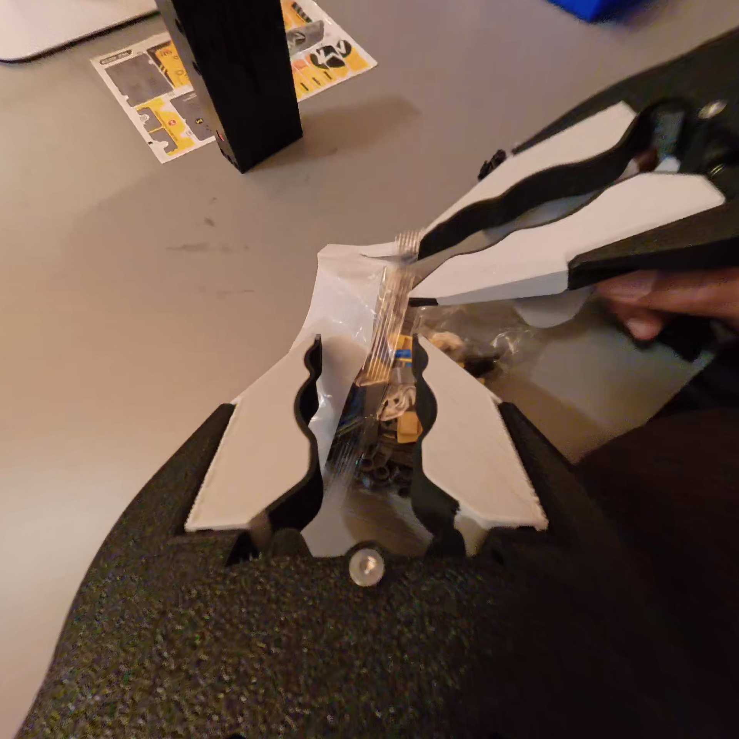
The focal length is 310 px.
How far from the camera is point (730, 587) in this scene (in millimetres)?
105

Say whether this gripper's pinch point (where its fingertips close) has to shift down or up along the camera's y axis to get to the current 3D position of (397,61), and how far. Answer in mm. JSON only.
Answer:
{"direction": "up", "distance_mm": 244}

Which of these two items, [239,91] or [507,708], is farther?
[239,91]

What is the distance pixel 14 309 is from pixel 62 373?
0.055 metres

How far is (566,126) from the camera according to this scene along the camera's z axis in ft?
0.431

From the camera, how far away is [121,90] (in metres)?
0.241

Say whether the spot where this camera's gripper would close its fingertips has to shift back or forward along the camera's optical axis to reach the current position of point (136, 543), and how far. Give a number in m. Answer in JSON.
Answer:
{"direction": "back", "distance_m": 0.094}

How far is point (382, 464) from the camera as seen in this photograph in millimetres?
151

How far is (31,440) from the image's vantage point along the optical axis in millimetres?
165

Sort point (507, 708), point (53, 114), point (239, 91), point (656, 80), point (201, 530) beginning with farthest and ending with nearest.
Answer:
point (53, 114) > point (239, 91) > point (656, 80) > point (201, 530) > point (507, 708)

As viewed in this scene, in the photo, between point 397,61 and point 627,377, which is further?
point 397,61

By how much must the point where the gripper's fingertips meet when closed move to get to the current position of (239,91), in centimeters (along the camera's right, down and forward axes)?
(-7.6, -14.9, 3.0)

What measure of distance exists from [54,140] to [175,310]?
0.569ft

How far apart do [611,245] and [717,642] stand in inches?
5.18

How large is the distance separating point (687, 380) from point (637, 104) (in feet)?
0.502

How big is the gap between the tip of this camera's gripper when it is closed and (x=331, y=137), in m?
0.182

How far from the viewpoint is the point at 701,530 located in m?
0.119

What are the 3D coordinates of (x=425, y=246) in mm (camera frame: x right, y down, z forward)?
(28, -62, 156)

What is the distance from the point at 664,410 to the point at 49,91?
48.4 cm

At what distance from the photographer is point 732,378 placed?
0.187m

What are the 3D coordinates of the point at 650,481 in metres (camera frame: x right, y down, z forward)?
(0.130, 0.052, 0.143)

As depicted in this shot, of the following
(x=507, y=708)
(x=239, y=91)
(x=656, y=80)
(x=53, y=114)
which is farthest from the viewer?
(x=53, y=114)

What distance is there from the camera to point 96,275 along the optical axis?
195 millimetres

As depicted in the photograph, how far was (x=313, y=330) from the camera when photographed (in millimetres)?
162

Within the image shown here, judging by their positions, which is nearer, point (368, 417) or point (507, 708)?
point (507, 708)

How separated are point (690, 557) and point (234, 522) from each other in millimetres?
161

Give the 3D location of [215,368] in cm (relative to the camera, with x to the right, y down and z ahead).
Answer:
(-8.9, 0.0, 18.0)
